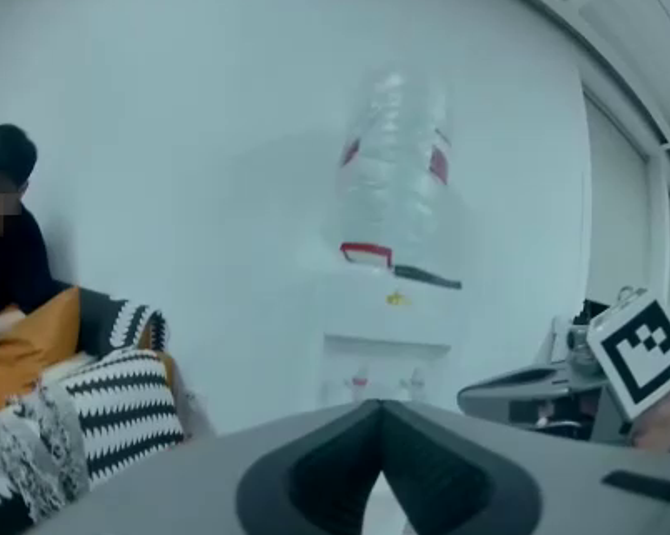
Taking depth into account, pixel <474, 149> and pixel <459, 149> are 6.9 cm apart.
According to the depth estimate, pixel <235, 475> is 5.3 cm from the camera.
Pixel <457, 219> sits 75.7 cm from the camera.
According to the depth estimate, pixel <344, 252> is 50.1 cm from the camera.
